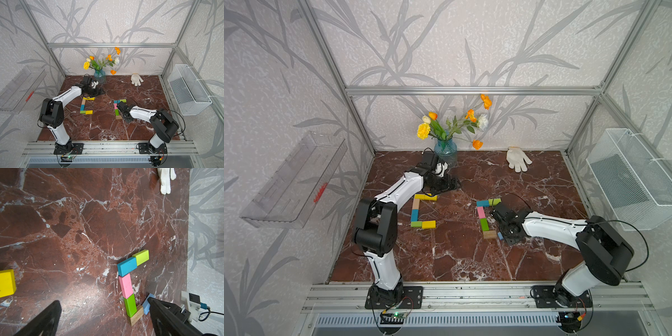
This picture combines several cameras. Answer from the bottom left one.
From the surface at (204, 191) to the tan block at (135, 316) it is 70 cm.
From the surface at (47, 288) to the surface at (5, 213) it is 12 cm.
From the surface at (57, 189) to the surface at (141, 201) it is 23 cm.
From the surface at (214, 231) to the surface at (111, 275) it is 65 cm.
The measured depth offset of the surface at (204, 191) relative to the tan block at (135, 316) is 26 cm.
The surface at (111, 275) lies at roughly 24 cm from the camera.
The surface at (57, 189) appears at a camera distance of 15 cm.
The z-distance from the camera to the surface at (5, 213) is 12 cm.
